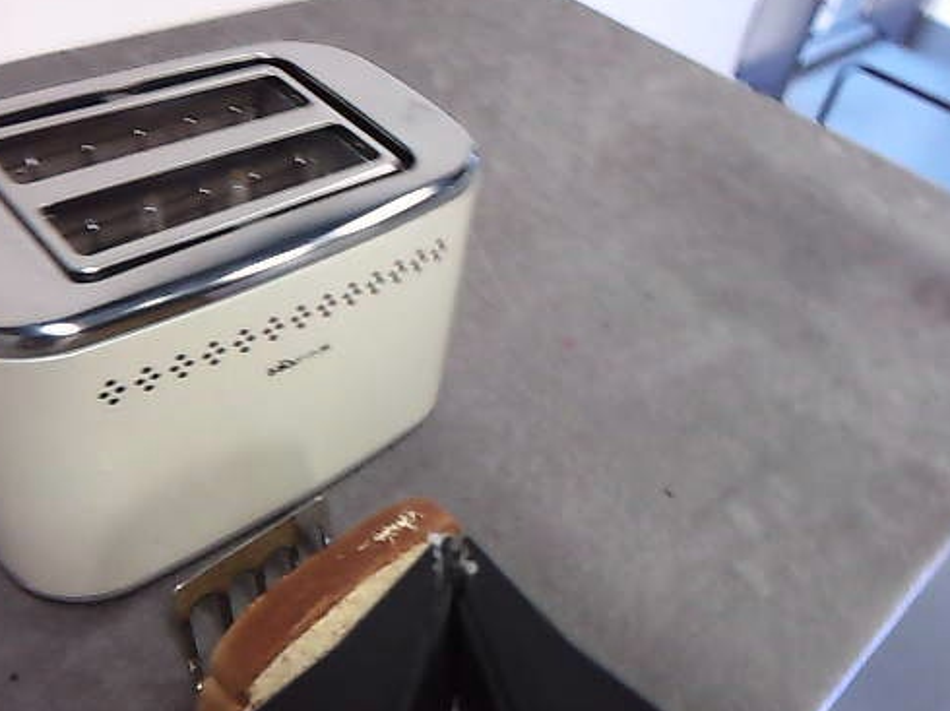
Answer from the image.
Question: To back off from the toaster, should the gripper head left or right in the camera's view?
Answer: Right

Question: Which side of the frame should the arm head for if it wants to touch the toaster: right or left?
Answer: Left

